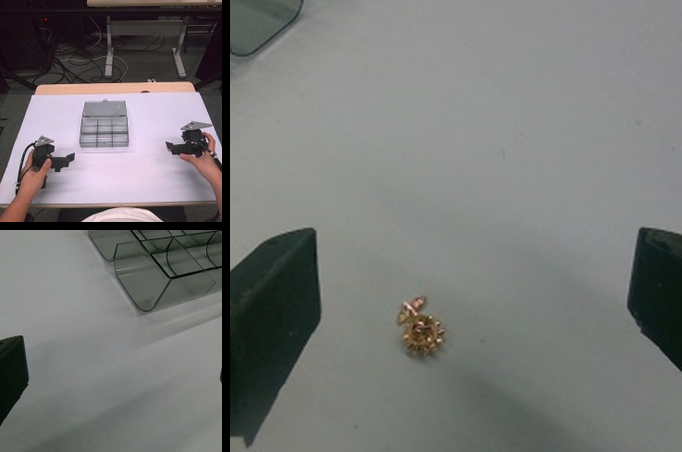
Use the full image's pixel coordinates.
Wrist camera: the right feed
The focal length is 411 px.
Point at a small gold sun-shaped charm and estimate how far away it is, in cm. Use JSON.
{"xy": [419, 332], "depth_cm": 14.8}
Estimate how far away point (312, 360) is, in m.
0.144
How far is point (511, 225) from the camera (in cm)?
17.3
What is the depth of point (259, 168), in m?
0.184
